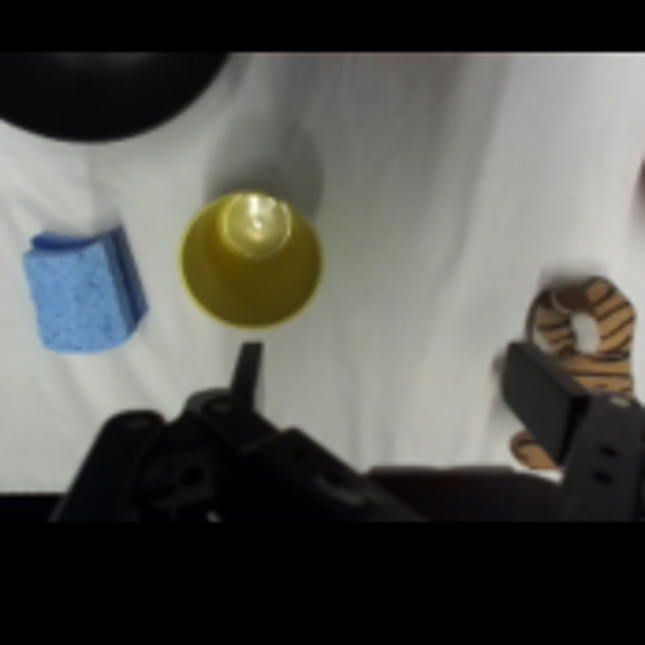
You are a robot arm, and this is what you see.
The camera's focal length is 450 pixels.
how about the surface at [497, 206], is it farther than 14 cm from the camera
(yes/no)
Yes
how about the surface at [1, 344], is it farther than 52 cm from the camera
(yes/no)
No
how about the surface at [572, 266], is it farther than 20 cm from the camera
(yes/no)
Yes
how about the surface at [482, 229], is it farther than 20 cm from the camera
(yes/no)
Yes
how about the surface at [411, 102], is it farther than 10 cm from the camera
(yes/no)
Yes
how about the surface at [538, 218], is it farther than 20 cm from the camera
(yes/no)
Yes
